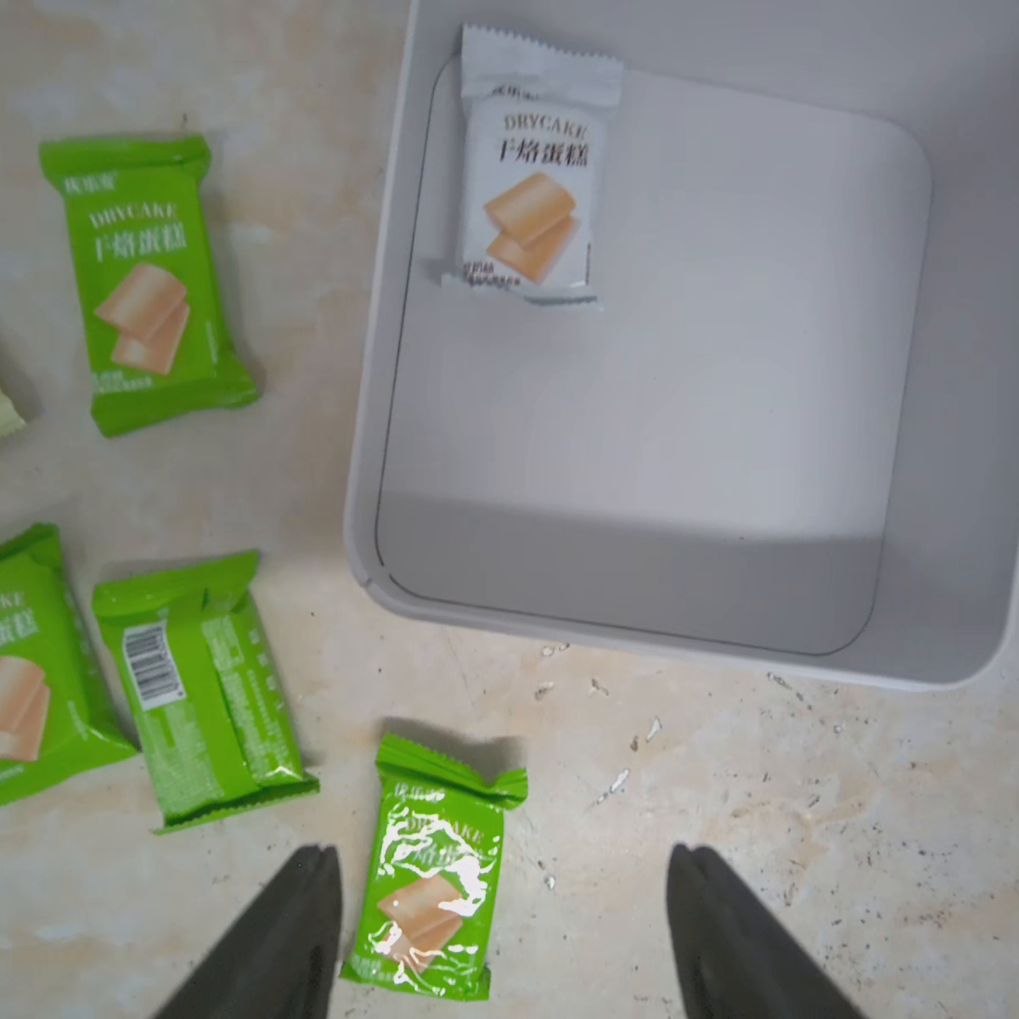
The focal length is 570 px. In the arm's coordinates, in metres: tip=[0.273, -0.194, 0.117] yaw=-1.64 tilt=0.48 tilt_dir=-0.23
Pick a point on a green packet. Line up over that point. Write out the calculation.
Green packet: at (166, 366)
Where the gripper would land: (457, 682)
Offset right in the picture ~ -0.093 m
Offset up in the picture ~ 0.101 m
Picture right, in the arm's axes = (cos(yaw), sin(yaw)) = (cos(-1.64), sin(-1.64)) = (-0.069, -0.998)
Picture up, in the arm's axes = (-sin(yaw), cos(yaw)) = (0.998, -0.069)
Move = offset right * picture right + offset up * picture up = -0.093 * (-0.069, -0.998) + 0.101 * (0.998, -0.069) = (0.107, 0.086) m
Goal = tip + move = (0.273, -0.194) + (0.107, 0.086) = (0.380, -0.108) m
Length of the move = sqrt(0.107**2 + 0.086**2) = 0.137 m
Lined up before moving (within 0.02 m)? 0.137 >= 0.02, so no
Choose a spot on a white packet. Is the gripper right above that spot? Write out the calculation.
White packet: at (539, 97)
Where the gripper would land: (457, 682)
Offset right in the picture ~ 0.029 m
Offset up in the picture ~ 0.185 m
Picture right, in the arm's axes = (cos(yaw), sin(yaw)) = (cos(-1.64), sin(-1.64)) = (-0.069, -0.998)
Picture up, in the arm's axes = (-sin(yaw), cos(yaw)) = (0.998, -0.069)
Move = offset right * picture right + offset up * picture up = 0.029 * (-0.069, -0.998) + 0.185 * (0.998, -0.069) = (0.183, -0.042) m
Goal = tip + move = (0.273, -0.194) + (0.183, -0.042) = (0.456, -0.236) m
Length of the move = sqrt(0.183**2 + (-0.042)**2) = 0.188 m
Lined up (within 0.02 m)? 0.188 >= 0.02, so no
